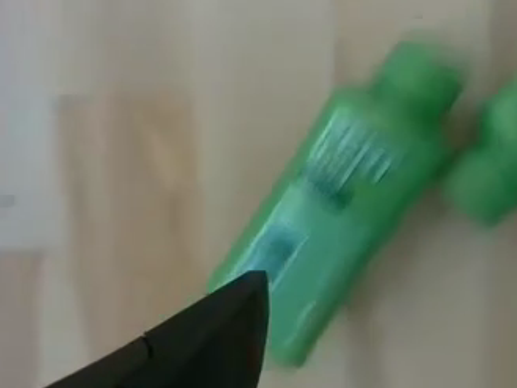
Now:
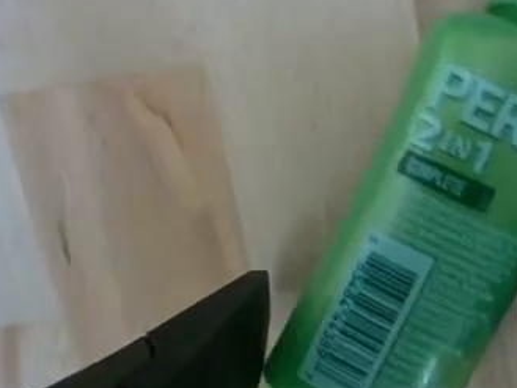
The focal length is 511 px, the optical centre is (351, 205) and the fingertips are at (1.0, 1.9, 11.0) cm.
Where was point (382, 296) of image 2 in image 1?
[275, 254]
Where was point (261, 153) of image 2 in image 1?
[220, 154]
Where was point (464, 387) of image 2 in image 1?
[329, 320]
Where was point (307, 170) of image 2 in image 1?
[249, 172]
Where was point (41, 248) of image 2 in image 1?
[65, 200]
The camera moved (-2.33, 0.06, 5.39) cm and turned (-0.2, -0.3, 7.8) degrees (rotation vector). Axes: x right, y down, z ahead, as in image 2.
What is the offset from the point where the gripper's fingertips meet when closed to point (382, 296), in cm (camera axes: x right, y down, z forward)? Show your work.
Match in image 1: (275, 254)
Lens distortion: small
Without the rotation = (275, 254) rotated by (0.2, 0.3, -7.8) degrees = (285, 262)
Shift in x = 285 - 382 = -97 px
Pixels from centre = 285 - 351 = -66 px
Depth = (focal length · move right - pixels from centre · move ahead) / shift = (511 · (-2.33) - (-66) · 5.39) / (-97) = (-1190.63 - (-355.74)) / (-97) = -834.89 / (-97) = 8.6 cm
Right of the camera = (x - centre x) · depth / focal length = (382 - 351) · 8.6 / 511 = 0.5 cm
Down from the camera = (y - centre y) · depth / focal length = (296 - 205) · 8.6 / 511 = 1.5 cm
From the fingertips = (right, down, depth) - fingertips = (0.5, 1.5, 8.6) - (1.0, 1.9, 11.0) = (-0.5, -0.4, -2.4) cm
Between the fingers? maybe
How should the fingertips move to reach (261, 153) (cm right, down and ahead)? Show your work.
Match in image 1: (220, 154)
Lens distortion: small
Without the rotation = (220, 154) rotated by (0.2, 0.3, -7.8) degrees = (217, 170)
Shift in x = 217 - 261 = -44 px
Pixels from centre = 217 - 351 = -134 px
Depth = (focal length · move right - pixels from centre · move ahead) / shift = (511 · (-2.33) - (-134) · 5.39) / (-44) = (-1190.63 - (-722.26)) / (-44) = -468.37 / (-44) = 10.6 cm
Right of the camera = (x - centre x) · depth / focal length = (261 - 351) · 10.6 / 511 = -1.9 cm
Down from the camera = (y - centre y) · depth / focal length = (153 - 205) · 10.6 / 511 = -1.1 cm
From the fingertips = (right, down, depth) - fingertips = (-1.9, -1.1, 10.6) - (1.0, 1.9, 11.0) = (-2.9, -3.0, -0.4) cm
Between the fingers? no
